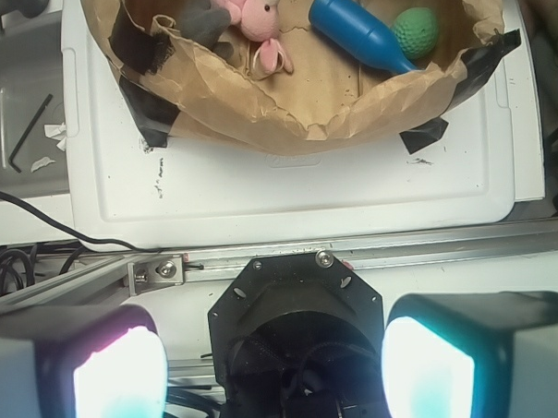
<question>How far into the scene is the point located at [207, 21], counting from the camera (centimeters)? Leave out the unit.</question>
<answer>22.8</answer>
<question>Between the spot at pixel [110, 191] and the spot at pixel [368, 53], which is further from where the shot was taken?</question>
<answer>spot at pixel [110, 191]</answer>
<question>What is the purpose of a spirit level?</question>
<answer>A spirit level is used to check whether a surface is perfectly horizontal or vertical.</answer>
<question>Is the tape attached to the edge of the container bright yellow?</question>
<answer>No, the tape is black.</answer>
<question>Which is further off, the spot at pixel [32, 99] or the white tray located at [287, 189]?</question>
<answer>spot at pixel [32, 99]</answer>
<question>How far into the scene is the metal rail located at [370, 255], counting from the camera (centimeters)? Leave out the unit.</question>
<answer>31.2</answer>
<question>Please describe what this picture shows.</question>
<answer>A view from above shows a brown paper or cardboard container holding several toy-like objects on a white plastic surface, with metal rails, black hardware and two glowing gripper parts in the lower portion.</answer>
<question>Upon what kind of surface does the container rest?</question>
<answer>It rests on a white plastic surface.</answer>
